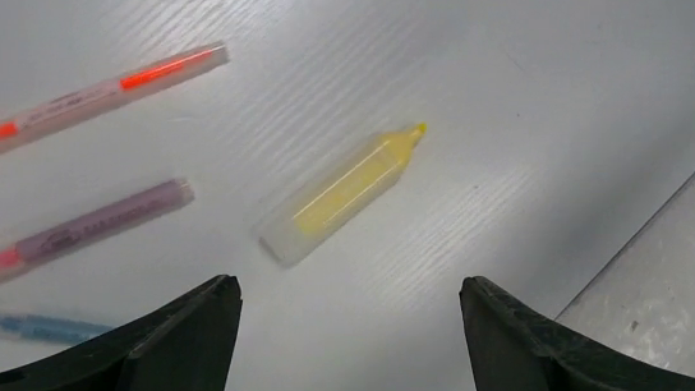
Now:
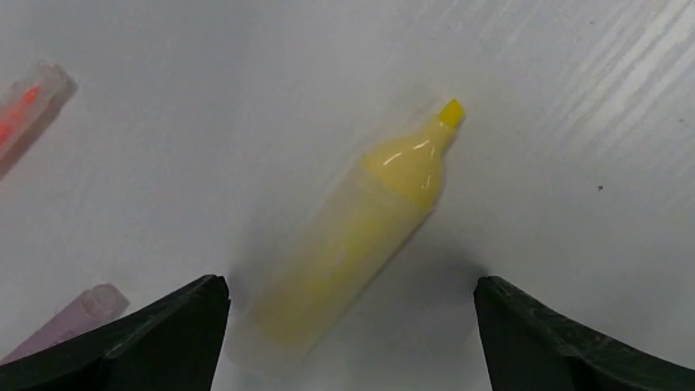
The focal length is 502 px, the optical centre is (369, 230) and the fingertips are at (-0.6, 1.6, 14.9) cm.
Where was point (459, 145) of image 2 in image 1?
[420, 146]
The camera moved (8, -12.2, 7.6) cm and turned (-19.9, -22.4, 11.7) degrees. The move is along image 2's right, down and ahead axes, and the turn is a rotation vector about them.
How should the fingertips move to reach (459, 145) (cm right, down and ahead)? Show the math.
In image 1: (420, 146)
Lens distortion: small
With the camera's turn undone = (420, 146) rotated by (19.9, 22.4, -11.7) degrees = (618, -116)
Parallax in y = -116 - 145 = -261 px
Pixels from centre = -116 - 230 = -346 px
Depth = (focal length * move down - pixels from centre * move ahead) / parallax = (502 * (-12.2) - (-346) * 7.6) / (-261) = (-6124.4 - (-2629.6)) / (-261) = -3494.8 / (-261) = 13.4 cm
Right of the camera = (x - centre x) * depth / focal length = (459 - 369) * 13.4 / 502 = 2.4 cm
Down from the camera = (y - centre y) * depth / focal length = (145 - 230) * 13.4 / 502 = -2.3 cm
Offset = (right, down, depth) - fingertips = (2.4, -2.3, 13.4) - (-0.6, 1.6, 14.9) = (3.0, -3.9, -1.5) cm
If I closed now, would that point be between the fingertips? no
